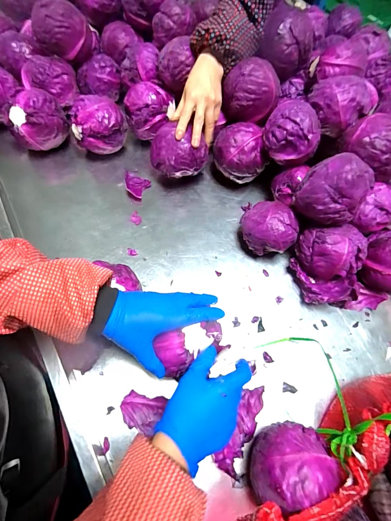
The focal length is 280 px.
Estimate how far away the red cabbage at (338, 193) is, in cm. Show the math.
Edge pixels: (355, 154), (313, 221)
Physical size ≈ 12.6 cm
Size in pixels = √((355 − 313)² + (221 − 154)²) = 79 px
Depth = focal length × physical size ÷ size in pixels = 280 × 12.6 ÷ 79 = 44.7 cm
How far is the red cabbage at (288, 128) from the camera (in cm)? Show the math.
Edge pixels: (291, 98), (291, 166)
Physical size ≈ 12.1 cm
Size in pixels = 166 − 98 = 68 px
Depth = focal length × physical size ÷ size in pixels = 280 × 12.1 ÷ 68 = 49.8 cm
